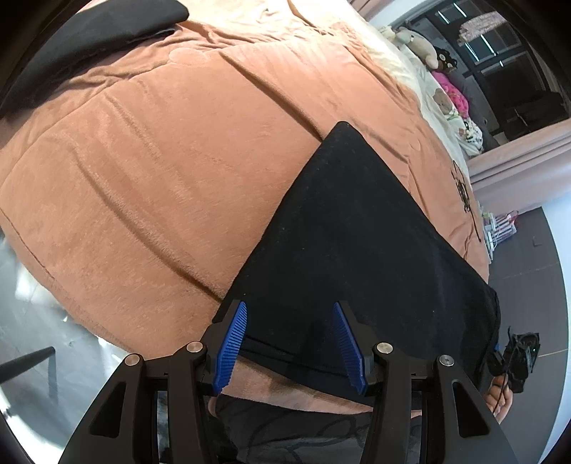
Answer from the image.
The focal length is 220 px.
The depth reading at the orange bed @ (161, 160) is 13.9 centimeters.
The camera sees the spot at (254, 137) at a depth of 19.3 centimeters.
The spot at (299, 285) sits 15.3 centimeters from the camera.
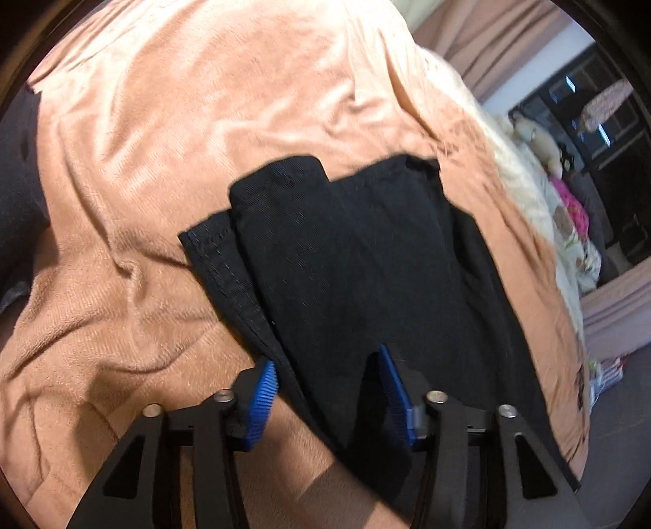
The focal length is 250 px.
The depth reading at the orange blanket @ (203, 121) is 13.7 centimeters.
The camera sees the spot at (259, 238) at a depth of 11.0 centimeters.
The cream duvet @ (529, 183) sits 49.9 centimeters from the camera.
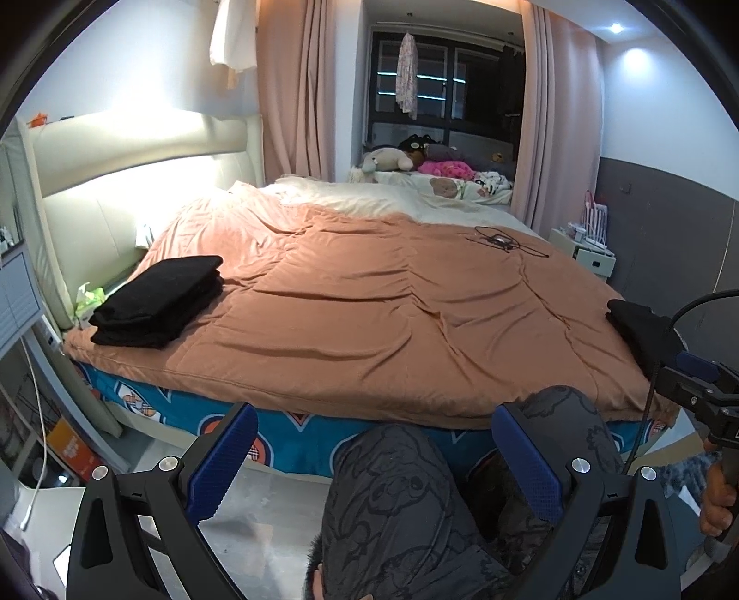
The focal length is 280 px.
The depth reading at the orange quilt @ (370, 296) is 63.2 centimeters.
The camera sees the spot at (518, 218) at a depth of 167.8 centimeters.
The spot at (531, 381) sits 41.9 centimeters from the camera.
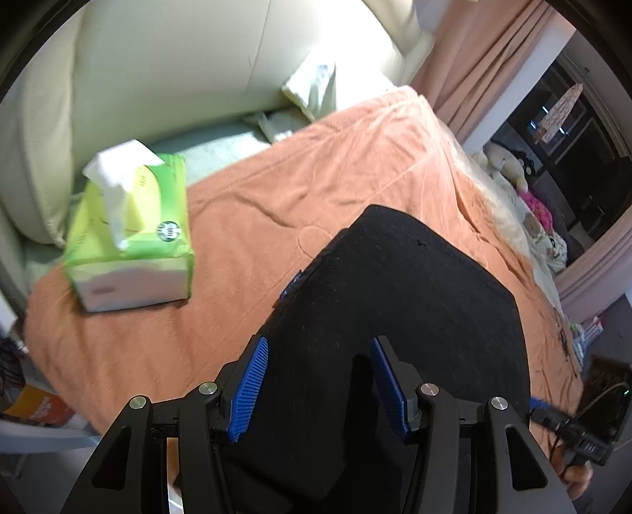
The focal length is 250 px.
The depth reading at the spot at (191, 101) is 25.9 centimeters.
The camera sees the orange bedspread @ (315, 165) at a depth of 33.1 centimeters.
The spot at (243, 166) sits 28.6 centimeters from the camera.
